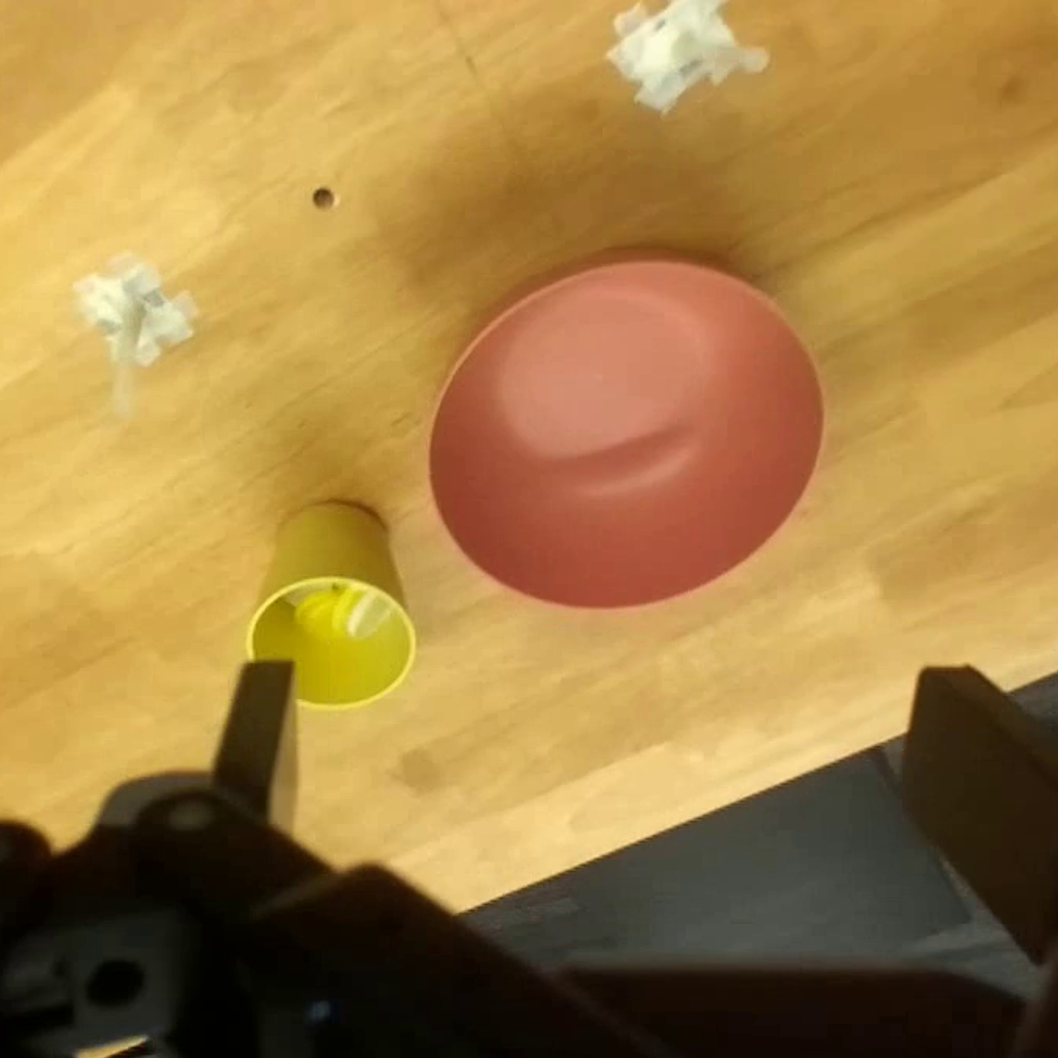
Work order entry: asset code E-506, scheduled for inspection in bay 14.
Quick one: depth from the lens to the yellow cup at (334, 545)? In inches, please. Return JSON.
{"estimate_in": 20.9}

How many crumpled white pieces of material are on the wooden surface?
There are two crumpled white pieces on the wooden surface.

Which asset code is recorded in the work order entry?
E-506

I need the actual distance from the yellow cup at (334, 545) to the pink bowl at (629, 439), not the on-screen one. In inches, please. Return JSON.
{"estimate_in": 5.9}

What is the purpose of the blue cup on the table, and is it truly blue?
The cup is yellow, not blue.

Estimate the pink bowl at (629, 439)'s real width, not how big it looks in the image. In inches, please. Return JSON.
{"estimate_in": 6.6}

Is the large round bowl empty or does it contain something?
The bowl is empty.

